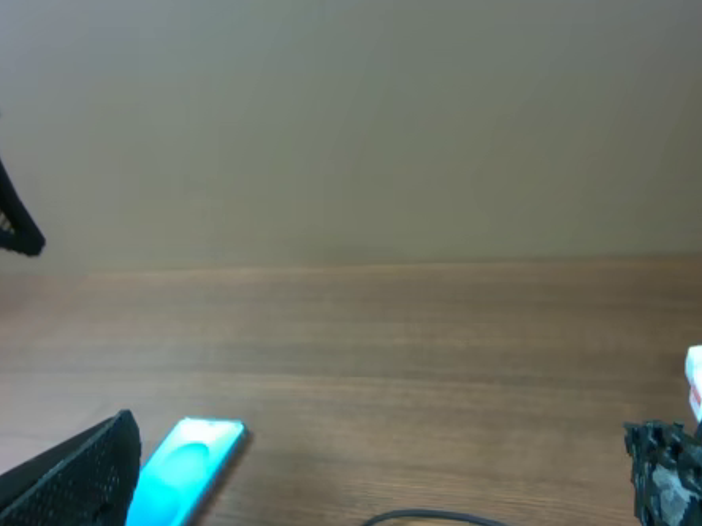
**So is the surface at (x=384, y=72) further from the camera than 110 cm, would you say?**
No

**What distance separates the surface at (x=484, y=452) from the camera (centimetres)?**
Around 37.8 cm.

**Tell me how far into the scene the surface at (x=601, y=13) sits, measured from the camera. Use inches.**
19.7 in, roughly.

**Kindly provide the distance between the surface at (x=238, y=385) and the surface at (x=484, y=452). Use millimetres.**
Around 246 mm.

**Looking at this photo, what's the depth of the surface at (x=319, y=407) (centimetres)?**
About 45.8 cm from the camera.

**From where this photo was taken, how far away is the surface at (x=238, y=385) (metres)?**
The camera is 0.509 m from the surface at (x=238, y=385).

